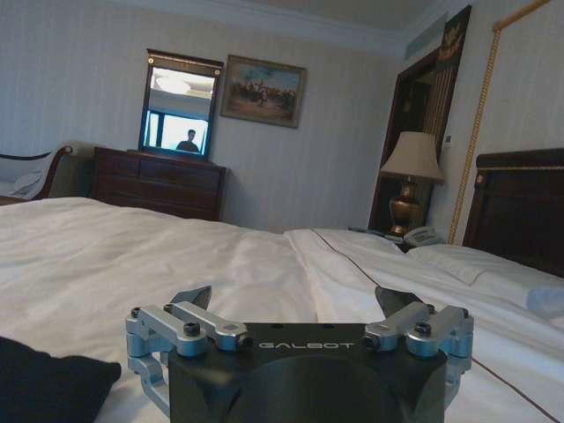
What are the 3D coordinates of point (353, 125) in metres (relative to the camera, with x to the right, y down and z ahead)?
(0.798, -0.937, 3.640)

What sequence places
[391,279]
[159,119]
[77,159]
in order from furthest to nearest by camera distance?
[159,119]
[77,159]
[391,279]

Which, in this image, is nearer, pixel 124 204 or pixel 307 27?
pixel 124 204

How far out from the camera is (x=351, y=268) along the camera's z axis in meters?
0.854

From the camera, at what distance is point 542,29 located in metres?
1.726

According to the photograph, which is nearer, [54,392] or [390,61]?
[54,392]

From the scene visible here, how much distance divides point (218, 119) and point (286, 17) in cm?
123.3

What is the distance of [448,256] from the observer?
4.889 ft

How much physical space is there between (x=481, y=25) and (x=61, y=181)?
339.0 cm

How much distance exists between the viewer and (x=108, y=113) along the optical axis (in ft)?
11.342

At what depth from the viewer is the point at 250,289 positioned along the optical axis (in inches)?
31.58

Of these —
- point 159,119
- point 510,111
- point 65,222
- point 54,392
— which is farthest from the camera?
point 159,119

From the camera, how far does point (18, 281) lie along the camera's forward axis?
24.87 inches

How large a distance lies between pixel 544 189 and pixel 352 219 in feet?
7.514

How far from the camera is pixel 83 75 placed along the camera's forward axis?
339.7 cm

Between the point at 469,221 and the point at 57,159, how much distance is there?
3.028 m

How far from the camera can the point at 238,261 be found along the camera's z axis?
1.003 m

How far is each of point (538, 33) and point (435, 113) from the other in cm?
90.0

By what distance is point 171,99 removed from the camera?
345.4 centimetres

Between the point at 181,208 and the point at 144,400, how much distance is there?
111.24 inches

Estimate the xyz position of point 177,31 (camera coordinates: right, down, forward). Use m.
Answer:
(-1.001, -1.821, 3.406)

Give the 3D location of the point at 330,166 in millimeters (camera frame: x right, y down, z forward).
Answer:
(560, -502, 3676)
